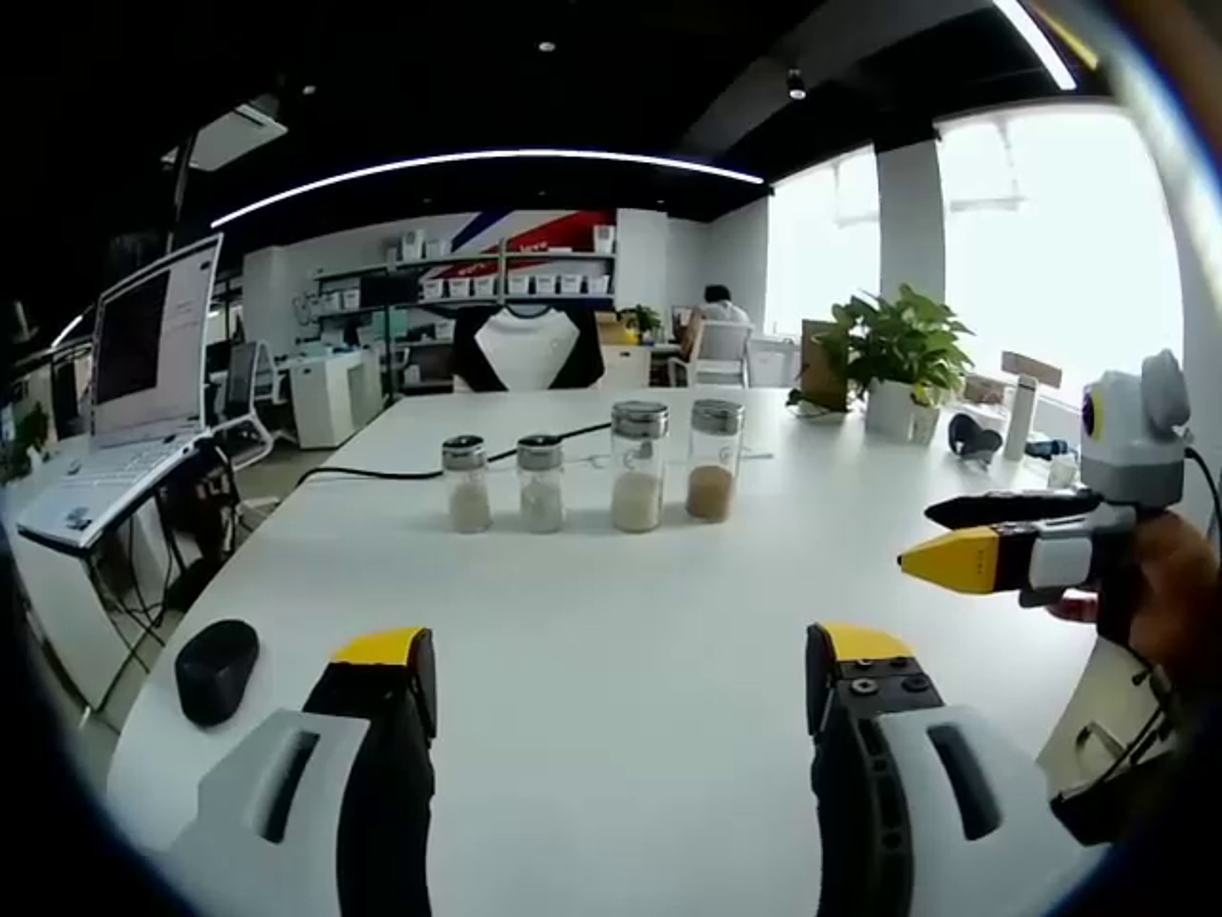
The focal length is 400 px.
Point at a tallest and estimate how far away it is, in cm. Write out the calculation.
Position in the image: (715, 463)
Opposite edges: (711, 522), (718, 398)
Apparent span = sqrt((718 - 711)^2 + (522 - 398)^2) = 124 px
Physical span ≈ 13.4 cm
Depth = focal length * physical span / apparent span = 400 * 13.4 / 124 = 43.2 cm
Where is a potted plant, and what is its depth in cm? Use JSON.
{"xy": [898, 354], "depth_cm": 73.5}
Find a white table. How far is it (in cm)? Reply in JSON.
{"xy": [611, 593], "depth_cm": 31.2}
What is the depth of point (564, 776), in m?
0.156
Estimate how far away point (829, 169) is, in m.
2.623
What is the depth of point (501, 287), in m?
4.559
